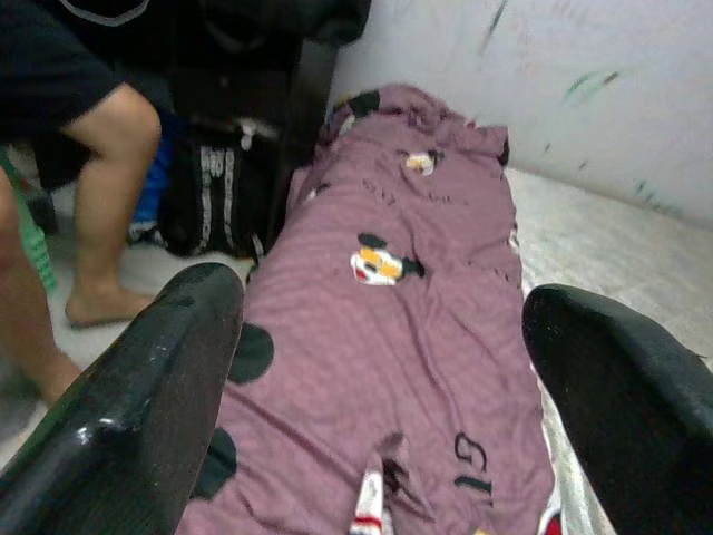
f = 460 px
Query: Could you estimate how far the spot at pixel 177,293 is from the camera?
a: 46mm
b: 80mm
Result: b
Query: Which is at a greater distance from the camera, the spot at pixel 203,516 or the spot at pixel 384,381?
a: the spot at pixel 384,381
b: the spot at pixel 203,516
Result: a
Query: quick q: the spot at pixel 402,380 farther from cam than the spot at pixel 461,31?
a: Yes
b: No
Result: b
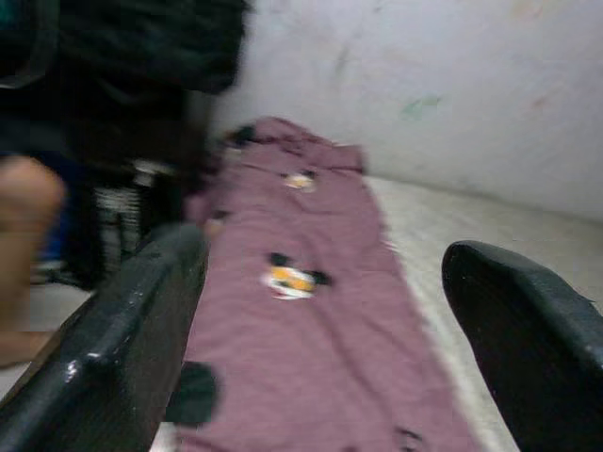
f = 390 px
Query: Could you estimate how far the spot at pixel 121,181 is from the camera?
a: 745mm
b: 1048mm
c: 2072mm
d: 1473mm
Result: b
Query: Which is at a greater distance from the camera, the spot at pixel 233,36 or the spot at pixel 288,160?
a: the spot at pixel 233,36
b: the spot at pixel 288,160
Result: b
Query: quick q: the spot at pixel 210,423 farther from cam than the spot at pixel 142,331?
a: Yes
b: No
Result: a
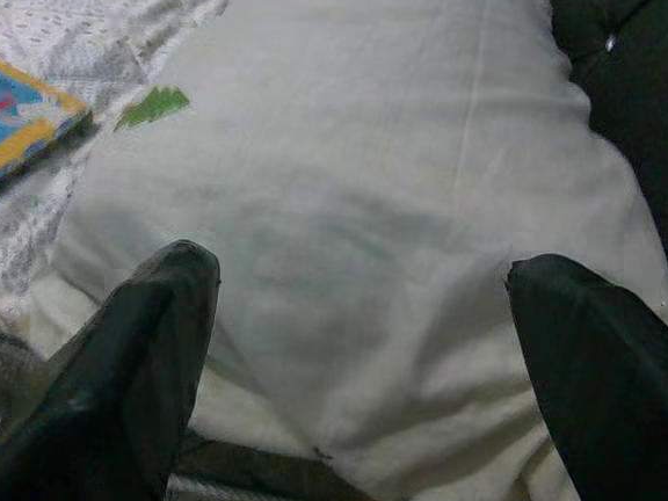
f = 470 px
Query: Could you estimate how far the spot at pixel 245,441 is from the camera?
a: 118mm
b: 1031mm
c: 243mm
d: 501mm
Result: c
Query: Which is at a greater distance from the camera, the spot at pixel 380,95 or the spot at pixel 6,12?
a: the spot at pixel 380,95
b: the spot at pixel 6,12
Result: b
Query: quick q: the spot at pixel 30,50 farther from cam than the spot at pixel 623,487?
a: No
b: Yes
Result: b
